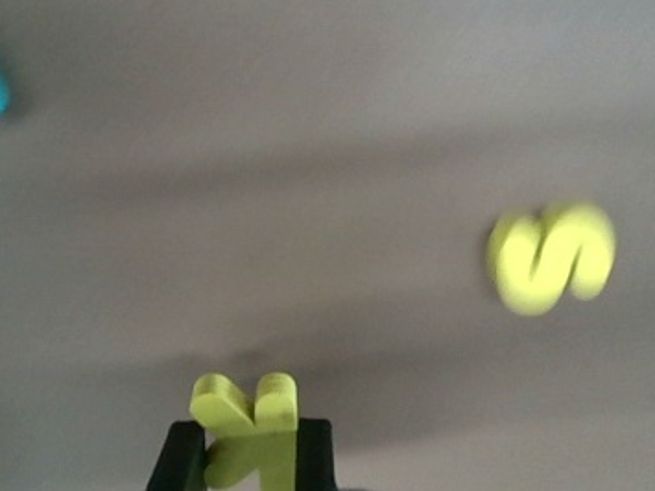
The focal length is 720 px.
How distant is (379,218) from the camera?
0.156 m

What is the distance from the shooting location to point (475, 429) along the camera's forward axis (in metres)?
0.180

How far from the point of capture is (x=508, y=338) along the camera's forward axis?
0.560 ft

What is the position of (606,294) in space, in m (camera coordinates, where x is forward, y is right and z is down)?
(0.168, 0.064, 0.011)

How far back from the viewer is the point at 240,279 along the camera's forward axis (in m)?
0.160

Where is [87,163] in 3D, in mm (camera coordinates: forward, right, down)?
(146, -50, -17)

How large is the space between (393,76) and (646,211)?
0.065 m

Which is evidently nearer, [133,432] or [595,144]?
[595,144]

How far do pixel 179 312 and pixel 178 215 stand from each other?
0.024 meters

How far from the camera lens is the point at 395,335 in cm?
16.8

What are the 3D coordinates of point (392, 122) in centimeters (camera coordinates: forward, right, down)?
(14.8, 1.3, -2.6)

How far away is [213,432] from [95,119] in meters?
0.070

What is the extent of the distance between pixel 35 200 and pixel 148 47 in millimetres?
41

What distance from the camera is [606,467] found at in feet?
0.617

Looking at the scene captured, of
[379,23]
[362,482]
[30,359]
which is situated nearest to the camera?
[379,23]

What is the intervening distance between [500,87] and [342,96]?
0.033 m

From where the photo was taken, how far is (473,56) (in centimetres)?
14.4

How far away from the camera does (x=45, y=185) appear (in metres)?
0.148

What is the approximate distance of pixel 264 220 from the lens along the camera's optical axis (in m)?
0.154

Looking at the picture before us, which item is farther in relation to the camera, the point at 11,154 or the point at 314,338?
the point at 314,338

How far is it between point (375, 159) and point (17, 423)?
0.347 ft

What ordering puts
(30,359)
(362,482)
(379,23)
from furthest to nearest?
(362,482)
(30,359)
(379,23)

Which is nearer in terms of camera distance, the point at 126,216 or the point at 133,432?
the point at 126,216
